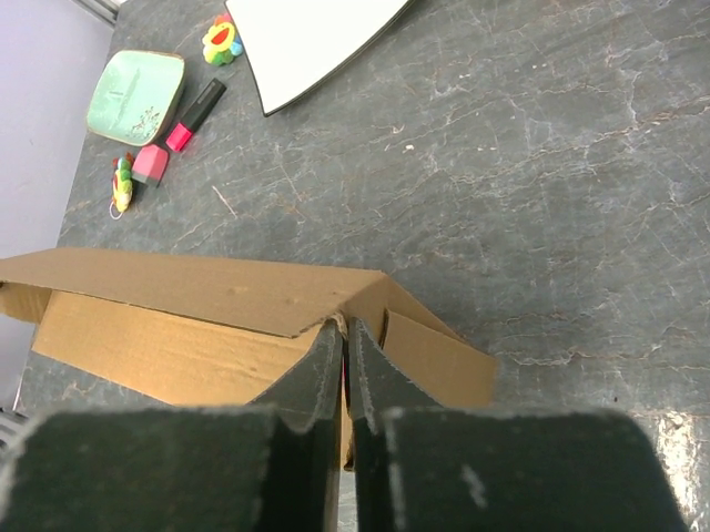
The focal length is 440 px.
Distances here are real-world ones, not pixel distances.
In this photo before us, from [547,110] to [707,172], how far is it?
113 millimetres

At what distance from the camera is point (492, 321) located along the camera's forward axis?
0.32 metres

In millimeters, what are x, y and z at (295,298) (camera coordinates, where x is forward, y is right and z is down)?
(155, -21, 11)

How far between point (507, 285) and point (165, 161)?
18.45 inches

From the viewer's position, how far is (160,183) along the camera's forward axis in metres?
0.57

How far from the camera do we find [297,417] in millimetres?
71

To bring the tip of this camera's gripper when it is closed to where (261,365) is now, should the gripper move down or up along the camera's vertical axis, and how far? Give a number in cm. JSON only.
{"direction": "down", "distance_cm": 2.3}

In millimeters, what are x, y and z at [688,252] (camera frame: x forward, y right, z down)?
(267, 209, -9)

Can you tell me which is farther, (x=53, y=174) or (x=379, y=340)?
(x=53, y=174)

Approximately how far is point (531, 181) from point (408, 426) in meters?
0.33

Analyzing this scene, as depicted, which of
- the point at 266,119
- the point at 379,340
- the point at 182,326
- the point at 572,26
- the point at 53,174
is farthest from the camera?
the point at 53,174

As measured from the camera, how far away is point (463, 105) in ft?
1.21

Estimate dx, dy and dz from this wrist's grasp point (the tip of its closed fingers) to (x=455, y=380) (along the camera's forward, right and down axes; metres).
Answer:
(0.084, 0.057, 0.040)

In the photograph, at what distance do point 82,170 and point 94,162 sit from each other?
35 millimetres

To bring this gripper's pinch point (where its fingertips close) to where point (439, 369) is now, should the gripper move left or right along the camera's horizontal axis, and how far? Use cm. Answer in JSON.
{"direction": "right", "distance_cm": 4.5}

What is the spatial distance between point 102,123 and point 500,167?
600 mm

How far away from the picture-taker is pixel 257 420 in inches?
1.33

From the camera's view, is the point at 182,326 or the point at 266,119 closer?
the point at 182,326

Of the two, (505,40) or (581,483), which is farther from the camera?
(505,40)

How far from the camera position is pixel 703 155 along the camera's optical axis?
0.27 meters

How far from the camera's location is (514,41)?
0.36 meters

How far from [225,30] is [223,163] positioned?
0.588 feet

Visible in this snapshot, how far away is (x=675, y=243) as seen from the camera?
0.27 metres

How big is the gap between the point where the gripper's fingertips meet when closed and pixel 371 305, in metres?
0.01

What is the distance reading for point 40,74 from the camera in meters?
0.72

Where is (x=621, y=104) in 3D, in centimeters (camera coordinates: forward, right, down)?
(30.5, 19.1, -11.6)

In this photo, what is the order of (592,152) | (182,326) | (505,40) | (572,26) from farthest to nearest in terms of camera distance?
1. (505,40)
2. (572,26)
3. (592,152)
4. (182,326)
